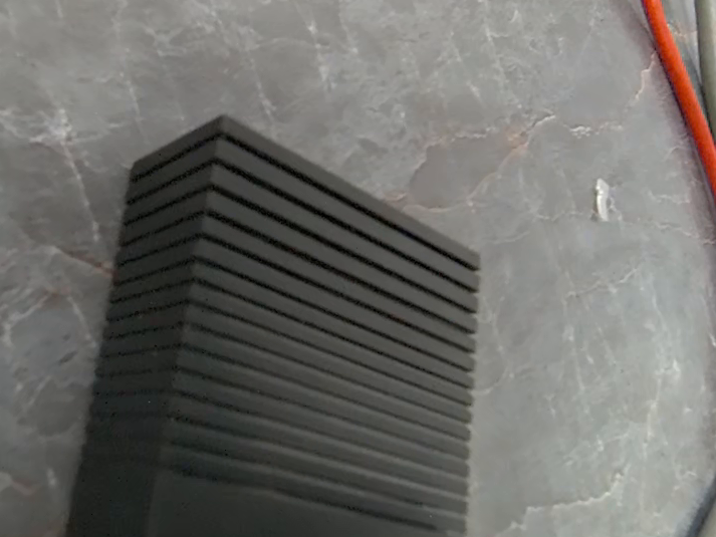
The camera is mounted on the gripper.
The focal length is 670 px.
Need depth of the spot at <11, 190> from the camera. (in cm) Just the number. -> 10.1
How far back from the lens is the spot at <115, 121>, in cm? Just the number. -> 11.8
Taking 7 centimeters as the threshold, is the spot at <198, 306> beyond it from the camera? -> yes
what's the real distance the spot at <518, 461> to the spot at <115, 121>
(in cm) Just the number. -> 13.4
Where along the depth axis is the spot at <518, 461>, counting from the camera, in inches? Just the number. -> 7.7
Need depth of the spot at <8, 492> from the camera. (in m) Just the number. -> 0.093
